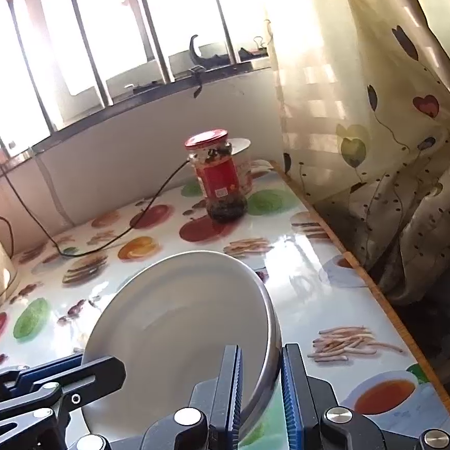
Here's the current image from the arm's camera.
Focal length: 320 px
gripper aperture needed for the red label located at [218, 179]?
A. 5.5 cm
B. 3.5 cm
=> A
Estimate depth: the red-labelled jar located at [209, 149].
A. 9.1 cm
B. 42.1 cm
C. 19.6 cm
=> B
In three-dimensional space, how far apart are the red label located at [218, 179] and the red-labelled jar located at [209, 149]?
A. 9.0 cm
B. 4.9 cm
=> B
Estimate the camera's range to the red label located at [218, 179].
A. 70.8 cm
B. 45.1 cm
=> B
